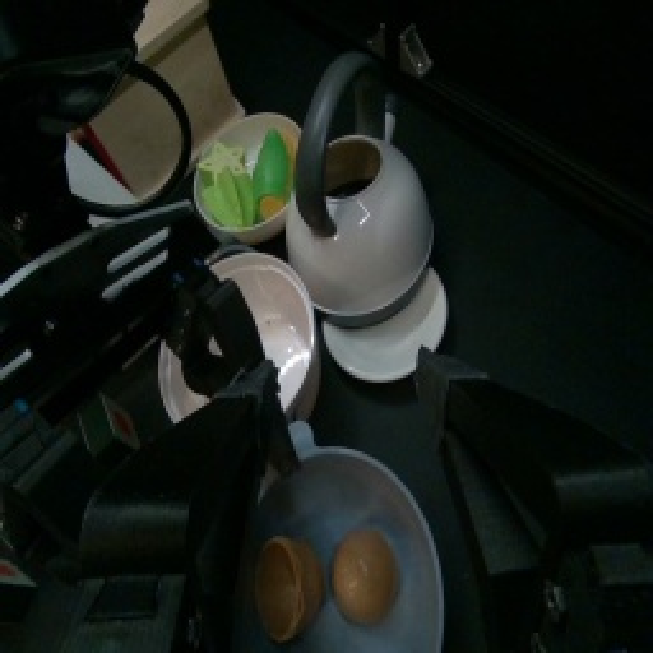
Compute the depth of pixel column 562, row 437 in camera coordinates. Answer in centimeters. 8.2 centimeters
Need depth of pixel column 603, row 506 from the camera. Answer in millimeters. 70 millimeters
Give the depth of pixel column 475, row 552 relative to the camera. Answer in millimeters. 106 millimeters
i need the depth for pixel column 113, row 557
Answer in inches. 2.8 inches
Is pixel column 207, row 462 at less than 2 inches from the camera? no
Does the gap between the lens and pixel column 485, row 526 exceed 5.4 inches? no
